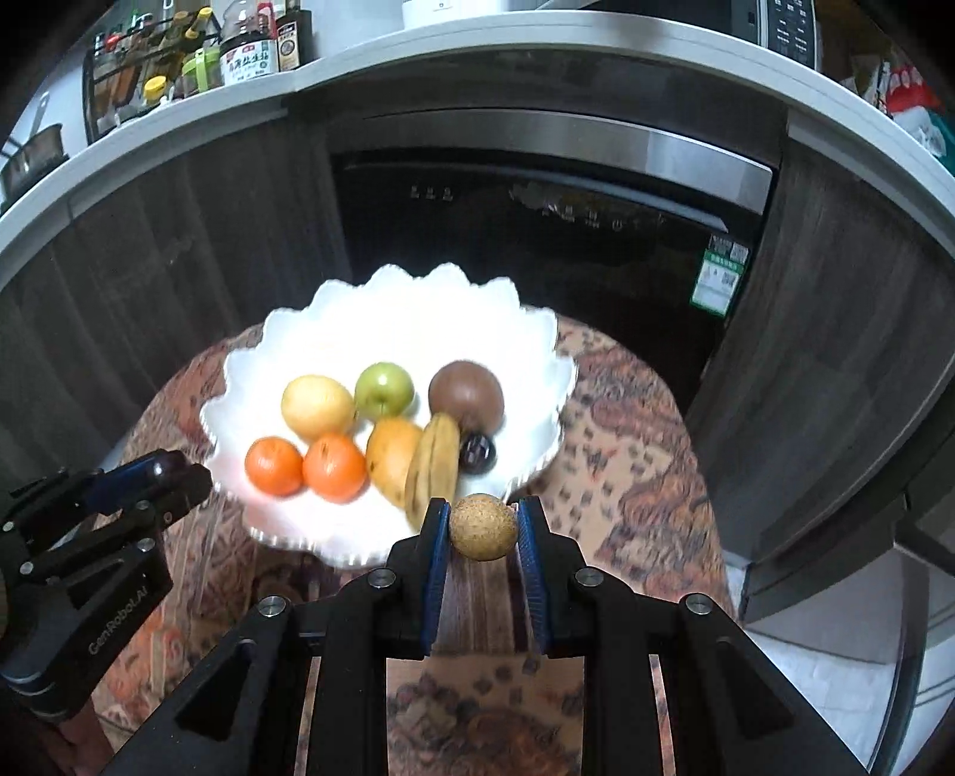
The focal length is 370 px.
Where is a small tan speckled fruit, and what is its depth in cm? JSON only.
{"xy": [483, 526], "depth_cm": 10.7}
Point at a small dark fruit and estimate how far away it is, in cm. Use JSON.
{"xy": [477, 453], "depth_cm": 24.6}
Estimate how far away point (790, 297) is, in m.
0.27
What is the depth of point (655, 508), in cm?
24.1
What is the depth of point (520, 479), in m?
0.20
